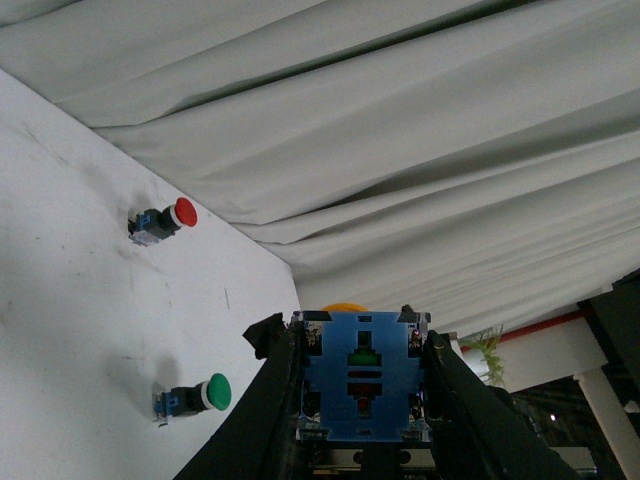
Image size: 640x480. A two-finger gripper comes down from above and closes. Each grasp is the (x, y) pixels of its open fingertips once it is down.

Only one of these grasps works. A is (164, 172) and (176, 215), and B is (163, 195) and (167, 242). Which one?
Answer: B

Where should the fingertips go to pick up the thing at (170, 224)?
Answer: [[156, 197], [178, 242]]

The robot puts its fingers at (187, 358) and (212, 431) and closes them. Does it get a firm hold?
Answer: Yes

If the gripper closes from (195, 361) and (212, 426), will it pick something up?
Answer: Yes

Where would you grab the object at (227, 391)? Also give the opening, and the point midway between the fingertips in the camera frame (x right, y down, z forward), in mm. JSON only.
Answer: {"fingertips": [[190, 370], [201, 426]], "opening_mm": 57, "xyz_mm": [-128, 158, 412]}

